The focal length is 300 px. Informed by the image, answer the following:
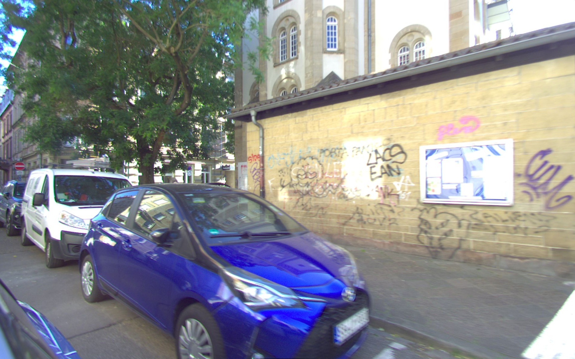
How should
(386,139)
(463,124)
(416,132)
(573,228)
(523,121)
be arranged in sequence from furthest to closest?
(386,139)
(416,132)
(463,124)
(523,121)
(573,228)

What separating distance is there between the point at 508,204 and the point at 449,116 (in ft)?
5.46

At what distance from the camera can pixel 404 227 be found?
574 cm

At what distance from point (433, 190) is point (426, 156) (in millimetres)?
636

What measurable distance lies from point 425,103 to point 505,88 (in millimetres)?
1188

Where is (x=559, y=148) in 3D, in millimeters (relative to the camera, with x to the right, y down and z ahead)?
(4003, -427, 4331)

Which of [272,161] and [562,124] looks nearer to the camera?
[562,124]

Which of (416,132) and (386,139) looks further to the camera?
(386,139)

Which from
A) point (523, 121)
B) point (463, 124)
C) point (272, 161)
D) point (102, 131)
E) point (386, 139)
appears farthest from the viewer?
point (102, 131)

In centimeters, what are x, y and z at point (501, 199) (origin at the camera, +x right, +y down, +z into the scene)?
(343, 31, 470)

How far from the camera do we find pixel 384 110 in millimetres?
6003

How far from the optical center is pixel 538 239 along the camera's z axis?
4.51 m

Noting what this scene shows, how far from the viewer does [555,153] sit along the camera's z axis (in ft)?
14.3

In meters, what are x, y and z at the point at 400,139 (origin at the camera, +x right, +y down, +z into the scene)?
(2.28, -0.73, 5.82)

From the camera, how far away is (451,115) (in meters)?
5.25

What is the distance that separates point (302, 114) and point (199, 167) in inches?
1030

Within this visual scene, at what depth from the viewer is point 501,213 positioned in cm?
472

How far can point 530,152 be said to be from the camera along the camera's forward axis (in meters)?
4.54

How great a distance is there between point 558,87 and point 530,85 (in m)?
0.34

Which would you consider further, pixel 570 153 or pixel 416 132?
pixel 416 132

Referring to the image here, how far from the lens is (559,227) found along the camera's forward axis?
14.2 feet

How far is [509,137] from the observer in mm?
4651

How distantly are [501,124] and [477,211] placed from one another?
143 centimetres
